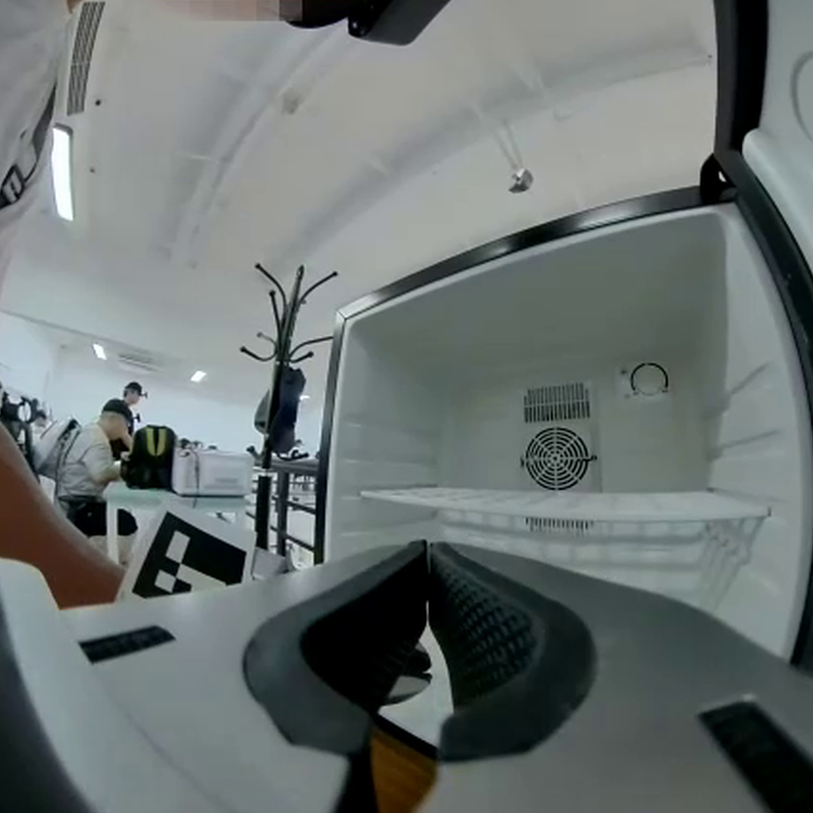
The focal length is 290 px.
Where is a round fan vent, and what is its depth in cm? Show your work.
Location: (555, 456)
Edges: (535, 436), (579, 481)
Size in pixels = √((579 - 535)² + (481 - 436)²) = 63 px
Actual size ≈ 8.2 cm
Depth = focal length × actual size / size in pixels = 290 × 8.2 / 63 = 37.7 cm
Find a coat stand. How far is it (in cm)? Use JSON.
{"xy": [284, 362], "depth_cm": 96.6}
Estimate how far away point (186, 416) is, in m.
4.158
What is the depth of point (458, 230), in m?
3.145
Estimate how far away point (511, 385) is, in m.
0.418
